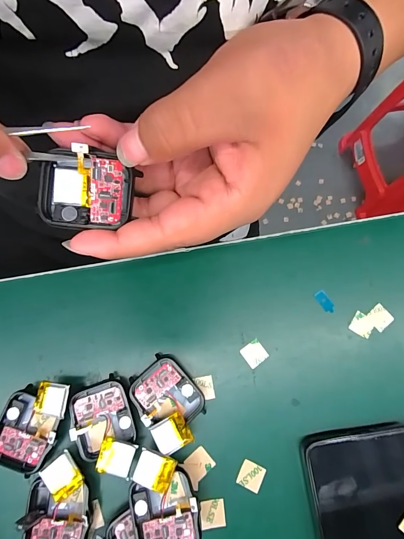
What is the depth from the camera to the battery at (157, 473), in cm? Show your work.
Edges: (136, 465), (172, 478)
True size across the line of sight: about 2.2 cm
Size in pixels = sqrt((172 - 136)^2 + (478 - 465)^2) = 38 px
Focal length: about 310 px
Depth = focal length * true size / size in pixels = 310 * 2.2 / 38 = 17.9 cm
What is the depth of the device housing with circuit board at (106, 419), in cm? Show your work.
Edges: (69, 436), (129, 406)
True size across the line of sight: about 4.3 cm
Size in pixels = sqrt((129 - 69)^2 + (436 - 406)^2) = 67 px
Depth = focal length * true size / size in pixels = 310 * 4.3 / 67 = 19.9 cm
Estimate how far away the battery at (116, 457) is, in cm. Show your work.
Edges: (121, 441), (111, 475)
True size across the line of sight: about 2.2 cm
Size in pixels = sqrt((121 - 111)^2 + (475 - 441)^2) = 35 px
Depth = focal length * true size / size in pixels = 310 * 2.2 / 35 = 19.5 cm
